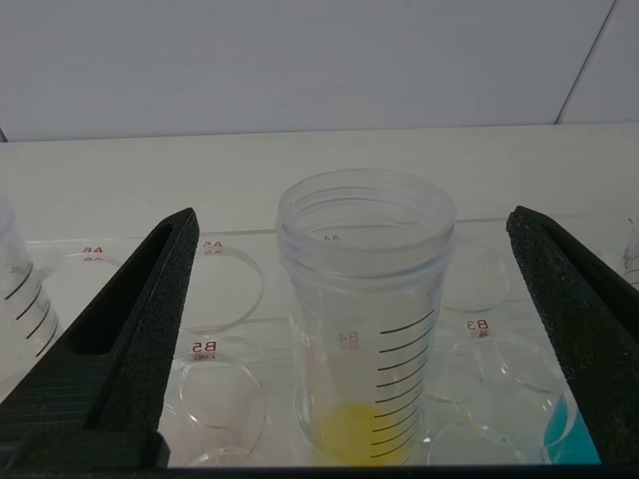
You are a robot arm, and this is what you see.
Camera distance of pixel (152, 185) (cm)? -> Approximately 26.2 centimetres
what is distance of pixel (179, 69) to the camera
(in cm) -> Approximately 26.1 centimetres
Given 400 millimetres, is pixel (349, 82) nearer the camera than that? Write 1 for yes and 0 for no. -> 1
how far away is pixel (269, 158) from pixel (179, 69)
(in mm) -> Approximately 76 millimetres
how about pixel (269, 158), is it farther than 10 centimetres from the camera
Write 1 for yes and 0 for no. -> 1
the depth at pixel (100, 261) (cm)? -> Approximately 22.3 centimetres
